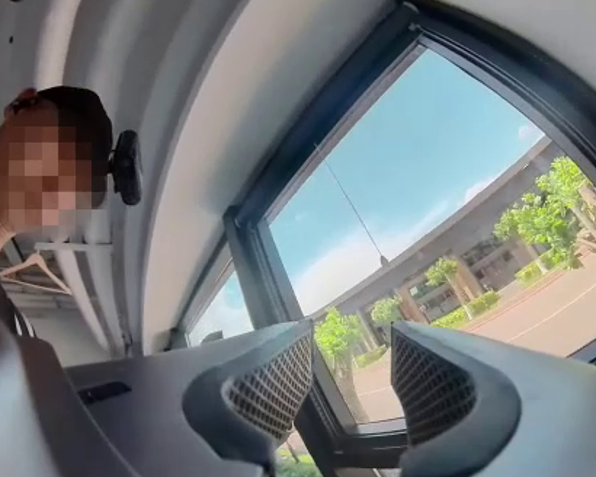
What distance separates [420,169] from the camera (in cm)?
38.9

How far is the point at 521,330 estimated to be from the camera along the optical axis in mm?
260

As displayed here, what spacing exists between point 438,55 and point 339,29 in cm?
22.5

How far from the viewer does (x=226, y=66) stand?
33.7 centimetres

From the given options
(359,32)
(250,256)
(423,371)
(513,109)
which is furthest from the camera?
(250,256)

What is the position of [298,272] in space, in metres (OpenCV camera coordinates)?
(0.001, 0.099, 0.640)

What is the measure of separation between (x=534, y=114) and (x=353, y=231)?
450 mm

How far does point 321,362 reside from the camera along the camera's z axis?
1.817ft

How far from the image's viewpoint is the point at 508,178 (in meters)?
0.277

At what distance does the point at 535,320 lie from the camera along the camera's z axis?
241 mm

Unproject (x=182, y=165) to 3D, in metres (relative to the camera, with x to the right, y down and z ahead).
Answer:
(-0.275, -0.164, 0.486)

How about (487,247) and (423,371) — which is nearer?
(423,371)

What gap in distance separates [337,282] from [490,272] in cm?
35.3

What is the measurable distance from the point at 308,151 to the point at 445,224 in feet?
1.190

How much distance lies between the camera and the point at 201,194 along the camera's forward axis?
1.920 ft

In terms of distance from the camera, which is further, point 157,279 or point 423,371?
point 157,279

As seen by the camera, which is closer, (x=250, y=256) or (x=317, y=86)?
(x=317, y=86)

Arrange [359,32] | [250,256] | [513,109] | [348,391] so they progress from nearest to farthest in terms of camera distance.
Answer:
[513,109], [359,32], [348,391], [250,256]

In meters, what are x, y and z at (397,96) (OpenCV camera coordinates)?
(0.209, -0.314, 0.390)

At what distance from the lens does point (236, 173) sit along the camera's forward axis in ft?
1.878

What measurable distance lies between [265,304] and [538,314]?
2.133 feet

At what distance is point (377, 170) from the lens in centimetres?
45.0

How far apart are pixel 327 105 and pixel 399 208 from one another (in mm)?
289
